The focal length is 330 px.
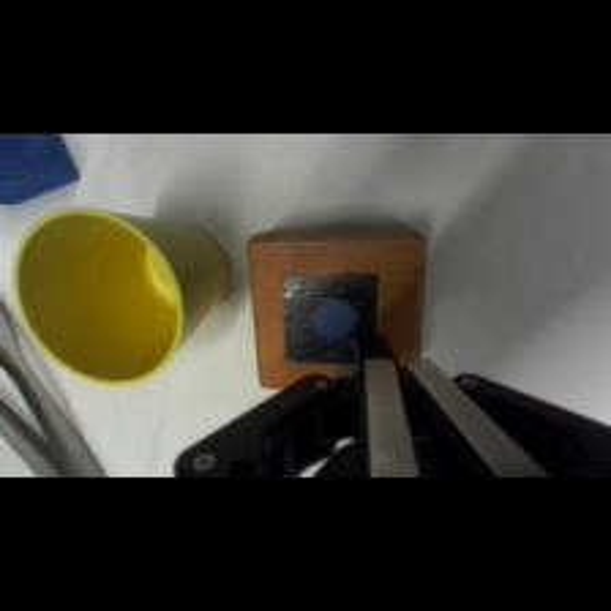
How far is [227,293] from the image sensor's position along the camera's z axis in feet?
0.691

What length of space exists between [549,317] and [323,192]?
5.77 inches

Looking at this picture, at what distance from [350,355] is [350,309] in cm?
2.5

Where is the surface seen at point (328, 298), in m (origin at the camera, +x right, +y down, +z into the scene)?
(0.011, -0.005, 0.162)

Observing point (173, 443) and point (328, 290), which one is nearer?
point (328, 290)

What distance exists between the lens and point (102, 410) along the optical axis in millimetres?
251

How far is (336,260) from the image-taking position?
15.6 cm

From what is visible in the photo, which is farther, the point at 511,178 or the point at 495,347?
the point at 495,347

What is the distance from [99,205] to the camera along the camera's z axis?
20.8cm

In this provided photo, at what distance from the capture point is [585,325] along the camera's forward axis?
0.608ft

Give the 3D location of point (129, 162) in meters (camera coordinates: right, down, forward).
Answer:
(-0.106, -0.089, 0.198)

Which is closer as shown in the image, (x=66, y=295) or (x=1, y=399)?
(x=66, y=295)

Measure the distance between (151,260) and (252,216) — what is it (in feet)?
0.232

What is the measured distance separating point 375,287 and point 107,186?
0.175 m

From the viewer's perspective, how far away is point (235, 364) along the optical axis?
224 millimetres

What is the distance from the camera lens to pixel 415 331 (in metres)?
0.162

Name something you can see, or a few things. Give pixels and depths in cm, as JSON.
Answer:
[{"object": "block", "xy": [336, 320], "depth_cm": 16.4}]

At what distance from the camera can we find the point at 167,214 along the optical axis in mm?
203
